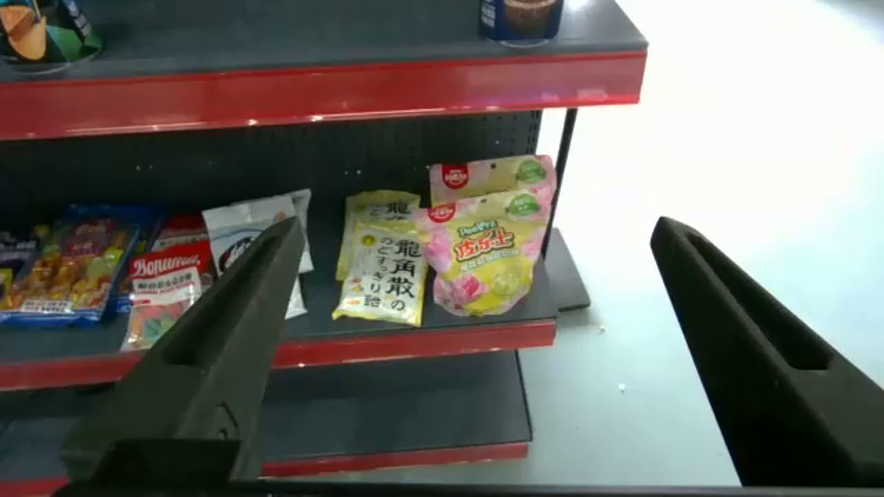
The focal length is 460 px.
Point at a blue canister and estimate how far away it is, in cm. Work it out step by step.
Pixel: (520, 22)
Edge pixels: (479, 23), (560, 23)
Apparent span = 560 - 479 = 81 px
True span ≈ 6.3 cm
Distance = focal length × true span / apparent span = 460 × 6.3 / 81 = 35.8 cm
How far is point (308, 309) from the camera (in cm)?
71.1
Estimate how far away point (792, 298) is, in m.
1.42
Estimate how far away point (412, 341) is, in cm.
69.5
